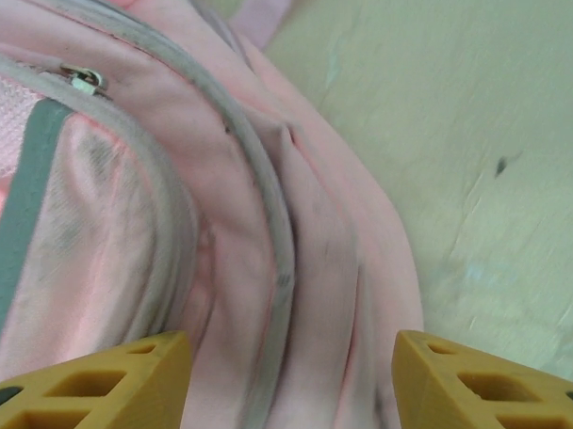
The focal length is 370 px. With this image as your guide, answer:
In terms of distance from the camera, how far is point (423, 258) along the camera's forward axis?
18.5 cm

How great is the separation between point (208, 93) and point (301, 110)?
72mm

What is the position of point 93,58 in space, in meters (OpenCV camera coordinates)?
(-0.064, -0.052, 0.123)

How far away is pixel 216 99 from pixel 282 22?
0.384ft

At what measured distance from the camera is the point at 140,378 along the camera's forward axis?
68 mm

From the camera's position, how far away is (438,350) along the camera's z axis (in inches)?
3.18

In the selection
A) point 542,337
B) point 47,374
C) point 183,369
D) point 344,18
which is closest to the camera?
point 47,374

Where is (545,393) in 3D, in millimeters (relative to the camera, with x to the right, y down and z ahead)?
(44, 31, 62)

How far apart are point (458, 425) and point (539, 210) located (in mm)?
158

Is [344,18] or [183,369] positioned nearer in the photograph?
[183,369]

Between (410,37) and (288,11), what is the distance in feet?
0.230

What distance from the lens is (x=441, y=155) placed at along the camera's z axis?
0.623 ft

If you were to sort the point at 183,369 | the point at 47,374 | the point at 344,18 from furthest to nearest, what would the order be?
the point at 344,18 → the point at 183,369 → the point at 47,374

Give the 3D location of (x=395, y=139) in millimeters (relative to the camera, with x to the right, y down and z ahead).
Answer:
(57, -39, 194)

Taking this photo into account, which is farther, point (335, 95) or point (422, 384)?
point (335, 95)

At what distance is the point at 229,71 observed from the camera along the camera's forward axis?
0.171 metres

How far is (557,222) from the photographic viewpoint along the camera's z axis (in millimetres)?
178

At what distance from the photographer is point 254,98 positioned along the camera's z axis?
0.548 ft

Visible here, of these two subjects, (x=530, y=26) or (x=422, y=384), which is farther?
(x=530, y=26)

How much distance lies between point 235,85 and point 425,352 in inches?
5.37

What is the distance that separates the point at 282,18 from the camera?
212mm

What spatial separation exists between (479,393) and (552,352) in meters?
0.135

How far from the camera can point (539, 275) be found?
0.176m
